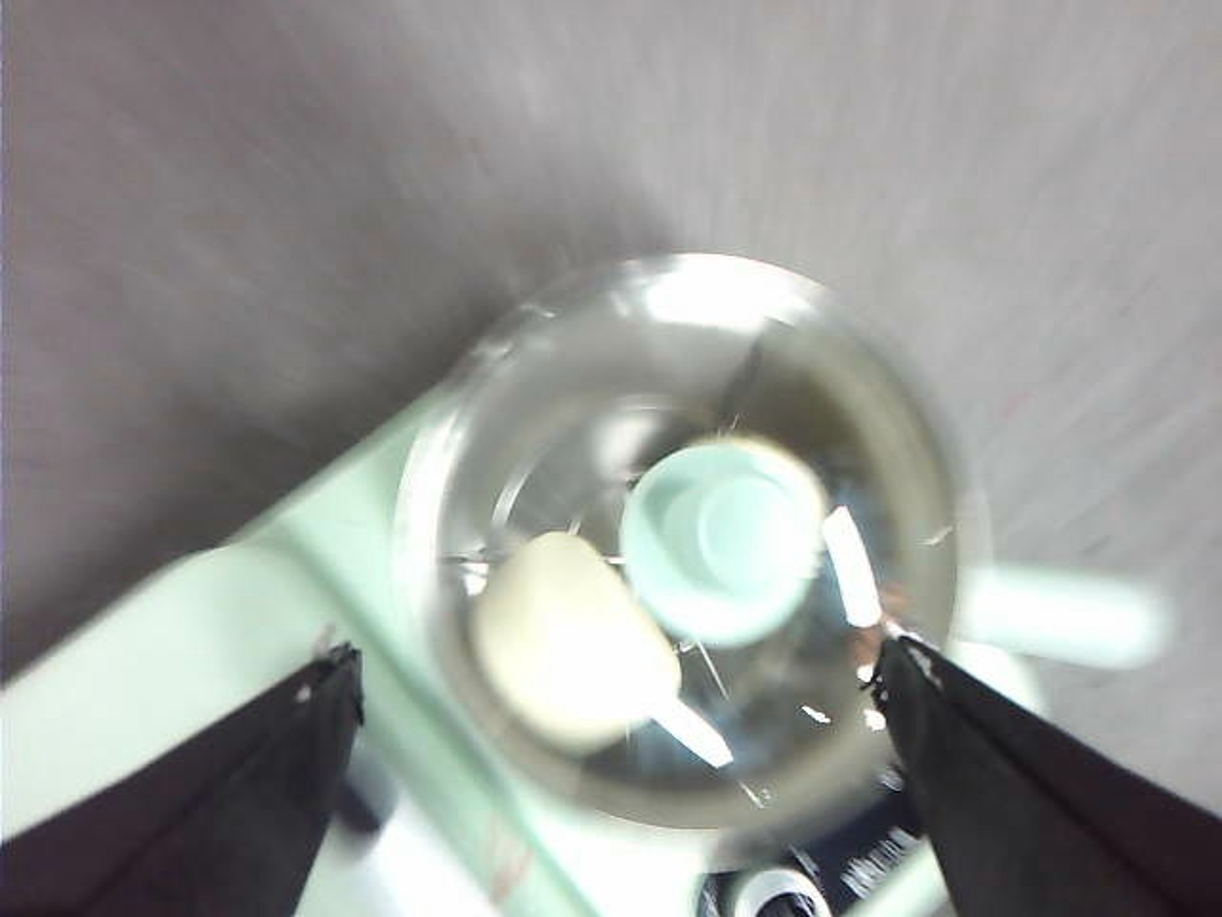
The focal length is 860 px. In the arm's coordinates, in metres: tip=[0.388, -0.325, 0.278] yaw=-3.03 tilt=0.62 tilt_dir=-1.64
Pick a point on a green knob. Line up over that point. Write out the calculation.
Green knob: pixel (726, 541)
Going straight down, the gripper lands at: (578, 674)
Gap right in the image ≈ 0.028 m
Gap up in the image ≈ 0.027 m
Image right, in the arm's axes = (cos(yaw), sin(yaw)) = (cos(-3.03), sin(-3.03)) = (-0.994, -0.111)
Image up, in the arm's axes = (-sin(yaw), cos(yaw)) = (0.111, -0.994)
Move = gap right × image right + gap up × image up = 0.028 × (-0.994, -0.111) + 0.027 × (0.111, -0.994) = (-0.025, -0.030) m
Goal = tip + move = (0.388, -0.325) + (-0.025, -0.030) = (0.363, -0.355) m
Distance to move = √((-0.025)² + (-0.030)²) = 0.039 m
Lined up before moving (within 0.02 m)? 0.039 ≥ 0.02, so no
